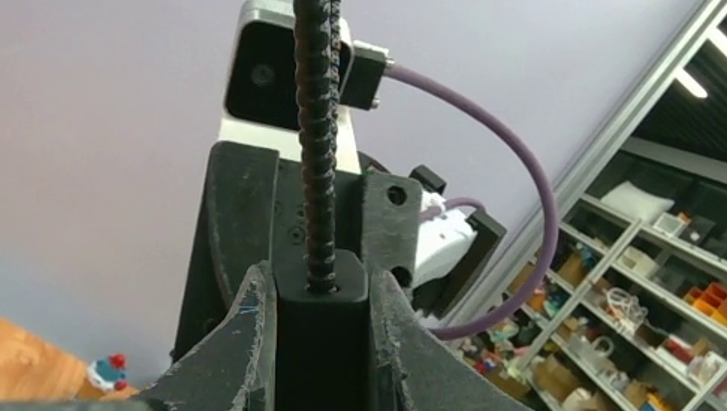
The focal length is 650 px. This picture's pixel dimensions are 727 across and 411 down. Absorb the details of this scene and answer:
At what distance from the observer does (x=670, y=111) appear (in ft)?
17.89

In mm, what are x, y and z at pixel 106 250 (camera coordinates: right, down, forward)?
(-327, 57, 808)

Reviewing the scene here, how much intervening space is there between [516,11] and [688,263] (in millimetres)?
4798

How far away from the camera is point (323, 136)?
10.7 cm

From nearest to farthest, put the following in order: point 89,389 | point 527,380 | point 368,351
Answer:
point 368,351, point 89,389, point 527,380

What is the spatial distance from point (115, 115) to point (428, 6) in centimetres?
40.4

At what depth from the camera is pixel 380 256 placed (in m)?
0.21

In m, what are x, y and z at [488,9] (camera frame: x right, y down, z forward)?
(0.156, -0.245, 0.816)

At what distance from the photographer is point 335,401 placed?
0.12 m

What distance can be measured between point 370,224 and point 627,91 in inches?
30.31

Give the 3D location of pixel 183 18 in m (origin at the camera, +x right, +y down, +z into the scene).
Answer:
(-0.213, -0.220, 0.752)

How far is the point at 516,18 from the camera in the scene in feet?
2.71

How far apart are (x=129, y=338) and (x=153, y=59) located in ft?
1.20

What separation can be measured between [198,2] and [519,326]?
5.17m

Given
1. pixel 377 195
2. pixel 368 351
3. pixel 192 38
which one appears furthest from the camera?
pixel 192 38

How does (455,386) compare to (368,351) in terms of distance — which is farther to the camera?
(368,351)

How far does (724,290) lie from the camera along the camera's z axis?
4630mm

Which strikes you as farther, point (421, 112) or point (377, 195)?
point (421, 112)

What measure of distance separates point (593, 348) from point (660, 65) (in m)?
4.42

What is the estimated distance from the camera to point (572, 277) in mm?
5668

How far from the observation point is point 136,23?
0.74 metres

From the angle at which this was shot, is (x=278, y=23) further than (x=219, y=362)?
Yes

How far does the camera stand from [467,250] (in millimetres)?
530
